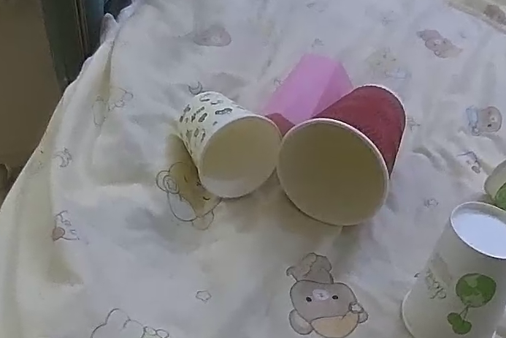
Prompt: Which way should the plain white paper cup @ (455,301) slide to get farther from the centre of the photo, left or right?
Response: Right

Prompt: If the plain white paper cup @ (455,301) is to end up where the small spotted white paper cup @ (232,145) is now, must it go left or right in the camera view?
Response: Left

